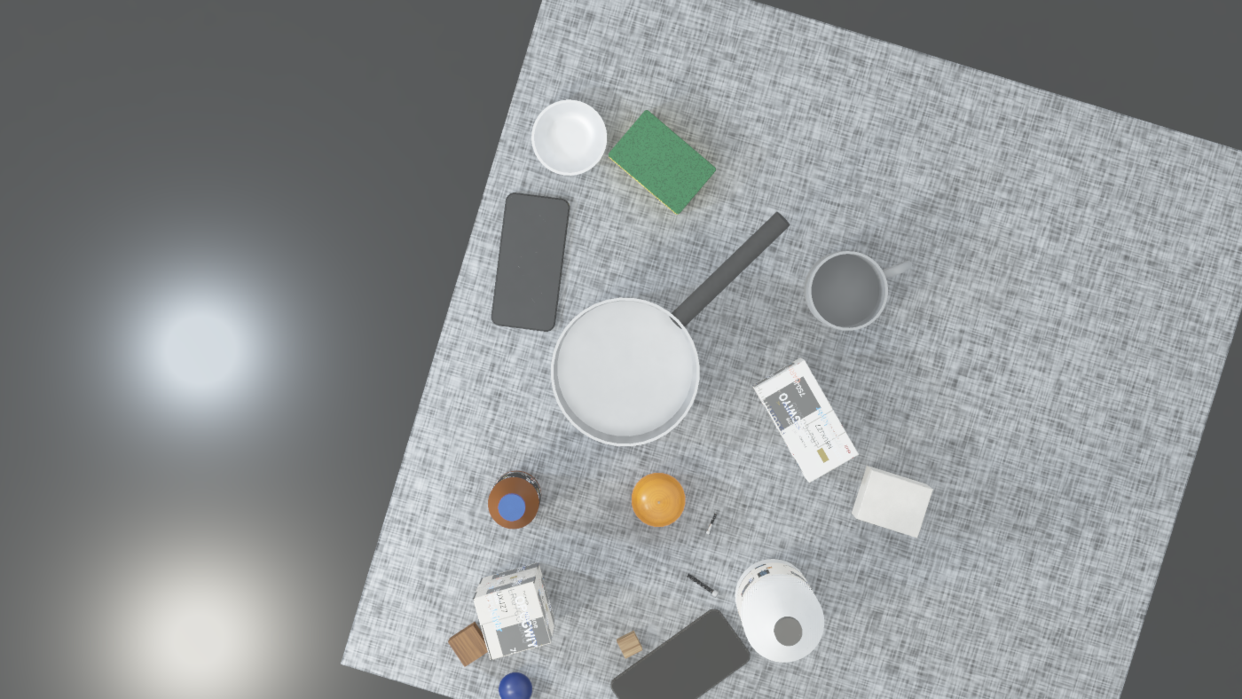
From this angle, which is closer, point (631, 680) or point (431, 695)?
point (631, 680)

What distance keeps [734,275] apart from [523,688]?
0.54 m

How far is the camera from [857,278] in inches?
128.99

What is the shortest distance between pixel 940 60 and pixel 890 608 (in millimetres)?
645

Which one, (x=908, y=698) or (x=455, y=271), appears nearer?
(x=908, y=698)

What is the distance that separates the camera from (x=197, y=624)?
395.1 centimetres

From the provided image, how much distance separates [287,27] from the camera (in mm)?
3921

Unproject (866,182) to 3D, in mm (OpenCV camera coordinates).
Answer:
(287, -196, 3276)

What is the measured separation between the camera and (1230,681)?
3.96 metres

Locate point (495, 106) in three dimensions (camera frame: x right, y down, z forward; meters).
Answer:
(-0.176, -0.342, 3.925)

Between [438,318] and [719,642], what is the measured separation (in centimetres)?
84.3

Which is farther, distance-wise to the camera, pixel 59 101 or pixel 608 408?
pixel 59 101

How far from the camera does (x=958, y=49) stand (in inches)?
154.44

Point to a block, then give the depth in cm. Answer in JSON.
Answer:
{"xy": [629, 644], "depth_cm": 327.3}

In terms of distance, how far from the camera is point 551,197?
128.73 inches

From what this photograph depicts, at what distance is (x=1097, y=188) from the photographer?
327.7 centimetres

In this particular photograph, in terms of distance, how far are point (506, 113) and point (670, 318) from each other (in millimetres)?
820

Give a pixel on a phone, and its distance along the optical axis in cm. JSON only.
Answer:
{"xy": [530, 262], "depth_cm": 327.1}

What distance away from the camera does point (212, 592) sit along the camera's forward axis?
394.9 centimetres
